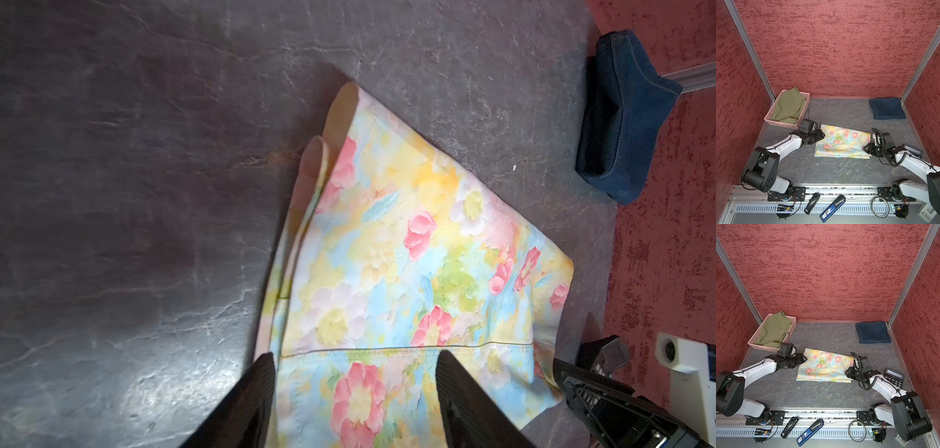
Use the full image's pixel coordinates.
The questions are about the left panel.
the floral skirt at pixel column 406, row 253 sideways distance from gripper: right by 0.039 meters
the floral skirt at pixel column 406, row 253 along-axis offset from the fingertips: 0.089 meters
